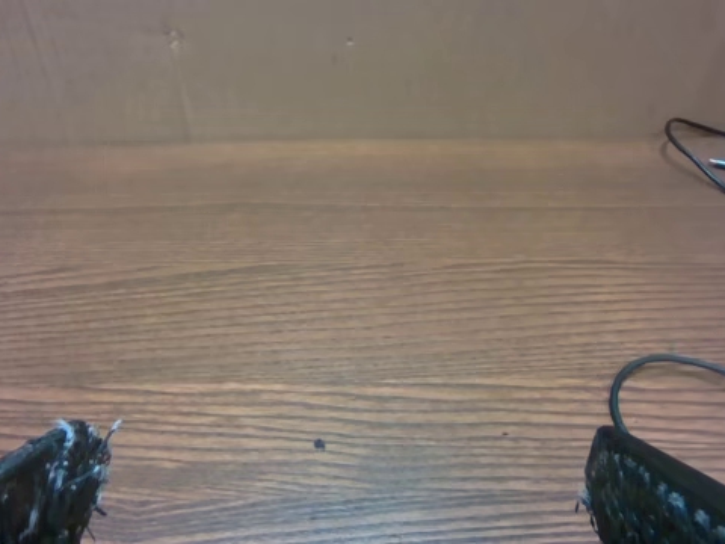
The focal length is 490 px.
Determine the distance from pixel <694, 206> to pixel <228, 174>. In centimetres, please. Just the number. 46.4
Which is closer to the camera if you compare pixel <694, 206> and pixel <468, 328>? pixel <468, 328>
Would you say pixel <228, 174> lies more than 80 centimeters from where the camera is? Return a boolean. False
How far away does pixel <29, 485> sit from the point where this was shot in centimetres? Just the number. 7.2
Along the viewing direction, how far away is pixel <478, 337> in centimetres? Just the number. 32.9
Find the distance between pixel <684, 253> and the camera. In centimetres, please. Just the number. 41.0
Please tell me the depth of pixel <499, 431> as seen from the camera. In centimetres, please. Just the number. 27.1
